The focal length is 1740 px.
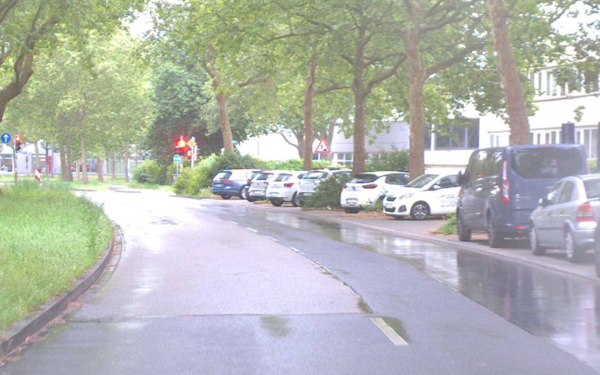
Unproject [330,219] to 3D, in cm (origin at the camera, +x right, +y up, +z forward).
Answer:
(108, -114, 6266)

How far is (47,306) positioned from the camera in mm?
18442

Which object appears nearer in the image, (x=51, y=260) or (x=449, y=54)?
(x=51, y=260)

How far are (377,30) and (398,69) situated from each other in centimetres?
417

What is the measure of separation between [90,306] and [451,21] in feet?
142

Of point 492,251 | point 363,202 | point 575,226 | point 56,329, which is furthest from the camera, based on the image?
point 363,202

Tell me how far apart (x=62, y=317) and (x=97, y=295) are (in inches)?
166

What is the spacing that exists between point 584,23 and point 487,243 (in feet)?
61.6

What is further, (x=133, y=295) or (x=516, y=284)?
(x=516, y=284)

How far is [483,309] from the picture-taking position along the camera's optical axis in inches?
769

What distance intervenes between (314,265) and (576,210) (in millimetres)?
4503

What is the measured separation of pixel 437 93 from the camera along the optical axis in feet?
228

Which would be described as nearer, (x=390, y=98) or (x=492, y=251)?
(x=492, y=251)

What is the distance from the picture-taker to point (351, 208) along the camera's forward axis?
61632 millimetres

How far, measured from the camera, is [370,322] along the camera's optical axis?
18.2 metres

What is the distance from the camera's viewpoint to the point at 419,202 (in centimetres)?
5227

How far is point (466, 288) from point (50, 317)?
7.02 m

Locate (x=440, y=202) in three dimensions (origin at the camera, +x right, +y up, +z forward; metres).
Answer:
(4.25, -0.44, 52.50)

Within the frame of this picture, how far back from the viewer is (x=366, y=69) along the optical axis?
7003 centimetres

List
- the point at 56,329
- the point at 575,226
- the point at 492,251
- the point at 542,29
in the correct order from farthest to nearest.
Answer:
the point at 542,29
the point at 492,251
the point at 575,226
the point at 56,329

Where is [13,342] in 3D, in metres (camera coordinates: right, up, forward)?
(-2.49, -1.34, 15.18)

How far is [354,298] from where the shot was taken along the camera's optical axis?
21.1 m

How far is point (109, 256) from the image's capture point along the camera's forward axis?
27422mm
